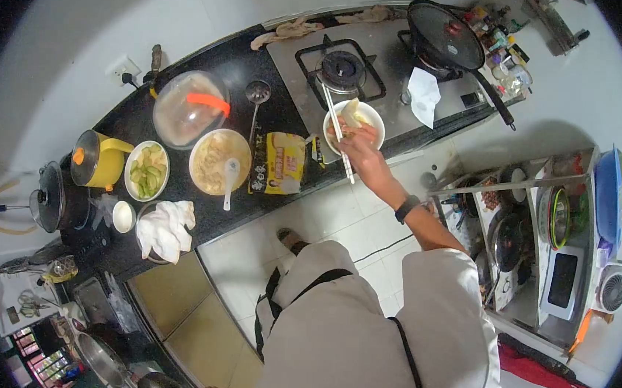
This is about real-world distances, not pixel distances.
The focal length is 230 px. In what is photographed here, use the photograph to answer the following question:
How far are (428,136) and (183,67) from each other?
79.0 centimetres

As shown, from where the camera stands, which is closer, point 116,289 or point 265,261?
point 116,289

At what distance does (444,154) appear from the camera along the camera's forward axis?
4.573 feet

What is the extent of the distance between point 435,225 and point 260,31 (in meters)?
0.726

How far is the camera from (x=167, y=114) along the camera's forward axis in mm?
495

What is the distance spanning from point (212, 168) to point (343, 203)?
944 millimetres

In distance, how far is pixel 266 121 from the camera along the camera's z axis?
22.73 inches

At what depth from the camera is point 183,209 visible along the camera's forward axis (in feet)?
1.772

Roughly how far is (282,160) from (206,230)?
0.273m

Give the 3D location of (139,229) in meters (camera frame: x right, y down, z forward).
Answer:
(-0.444, 0.087, 0.457)

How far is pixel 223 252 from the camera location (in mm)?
1202

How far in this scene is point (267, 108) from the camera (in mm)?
579

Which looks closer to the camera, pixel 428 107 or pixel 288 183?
pixel 288 183

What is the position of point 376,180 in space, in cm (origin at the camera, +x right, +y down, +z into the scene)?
(13.2, -2.8, 44.6)

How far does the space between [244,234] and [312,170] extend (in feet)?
2.601

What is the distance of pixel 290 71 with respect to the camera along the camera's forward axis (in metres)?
0.585

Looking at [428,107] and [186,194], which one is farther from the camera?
[428,107]

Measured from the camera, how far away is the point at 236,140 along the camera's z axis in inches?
21.86

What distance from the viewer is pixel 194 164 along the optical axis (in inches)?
20.87

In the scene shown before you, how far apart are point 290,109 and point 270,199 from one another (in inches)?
9.71

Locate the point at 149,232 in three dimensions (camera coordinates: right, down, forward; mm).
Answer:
(-420, 96, 474)
